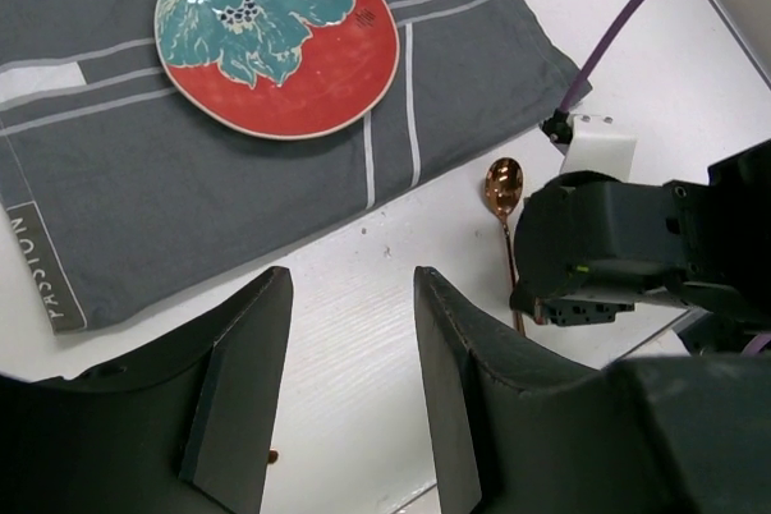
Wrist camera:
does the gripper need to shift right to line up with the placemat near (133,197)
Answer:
No.
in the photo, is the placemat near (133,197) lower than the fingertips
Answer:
No.
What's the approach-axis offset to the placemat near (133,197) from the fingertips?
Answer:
18.1 cm.
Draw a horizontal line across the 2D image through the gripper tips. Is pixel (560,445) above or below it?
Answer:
Below.
